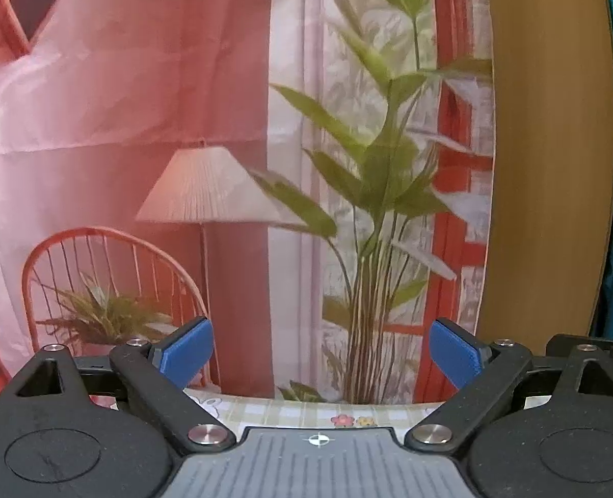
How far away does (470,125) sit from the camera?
1.782 feet

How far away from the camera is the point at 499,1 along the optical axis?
0.47 meters

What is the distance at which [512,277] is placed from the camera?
60.5cm

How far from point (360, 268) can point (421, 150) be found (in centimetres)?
21.3

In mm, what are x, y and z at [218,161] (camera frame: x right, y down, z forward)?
(-135, -131, 555)

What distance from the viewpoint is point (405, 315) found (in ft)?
2.09

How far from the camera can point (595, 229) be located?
1.813 feet

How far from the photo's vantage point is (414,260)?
23.90 inches

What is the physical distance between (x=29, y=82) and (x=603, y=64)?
1.02m

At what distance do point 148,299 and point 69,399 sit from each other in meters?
0.61

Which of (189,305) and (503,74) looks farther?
(189,305)

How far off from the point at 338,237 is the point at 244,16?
0.38 m

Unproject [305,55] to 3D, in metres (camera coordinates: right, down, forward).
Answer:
(-0.002, -0.287, 0.513)

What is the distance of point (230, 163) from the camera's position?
0.56 meters

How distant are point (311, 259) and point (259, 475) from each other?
560 millimetres

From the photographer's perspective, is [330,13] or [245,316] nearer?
[330,13]

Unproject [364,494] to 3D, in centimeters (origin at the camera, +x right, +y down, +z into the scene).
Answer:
(0.8, 3.7, 4.7)

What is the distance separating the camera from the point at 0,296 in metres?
0.59

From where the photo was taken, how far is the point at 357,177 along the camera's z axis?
57.3cm

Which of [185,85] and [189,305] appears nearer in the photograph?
[185,85]

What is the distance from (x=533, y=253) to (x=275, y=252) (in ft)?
1.47
